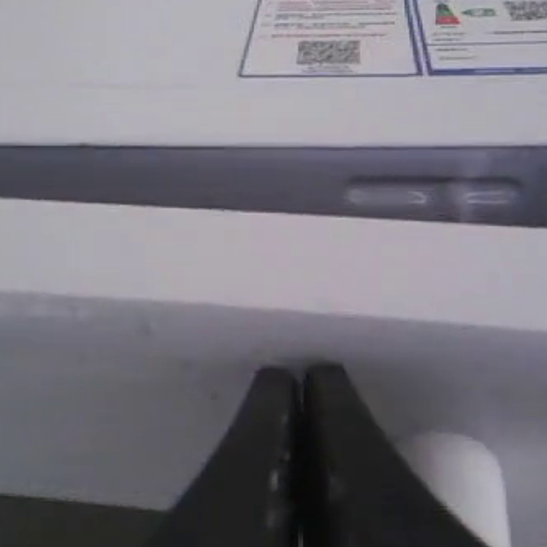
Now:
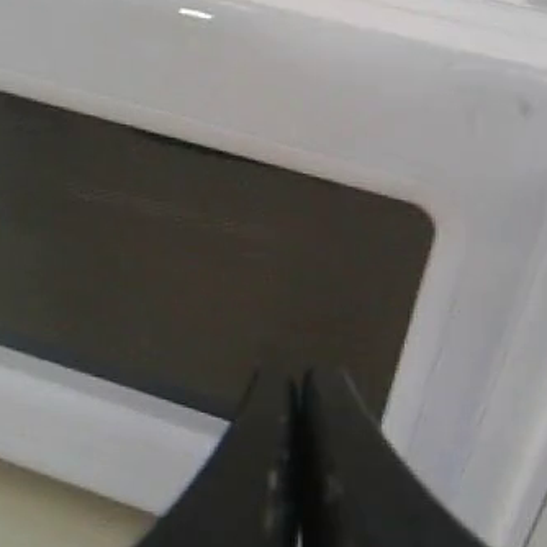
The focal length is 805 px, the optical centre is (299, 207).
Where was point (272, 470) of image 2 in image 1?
on the gripper
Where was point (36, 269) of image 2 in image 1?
out of view
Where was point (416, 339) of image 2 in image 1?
out of view
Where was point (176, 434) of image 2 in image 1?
out of view
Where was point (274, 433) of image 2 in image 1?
on the gripper
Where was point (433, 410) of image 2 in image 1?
out of view
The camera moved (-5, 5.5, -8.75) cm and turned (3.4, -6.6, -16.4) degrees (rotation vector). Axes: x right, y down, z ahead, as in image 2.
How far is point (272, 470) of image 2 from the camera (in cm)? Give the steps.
Match in image 1: it moves with the camera, so can't triangulate
Depth ≈ 8.8 cm
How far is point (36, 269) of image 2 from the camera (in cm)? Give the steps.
Match in image 1: out of view, so can't triangulate
Depth ≈ 34.4 cm
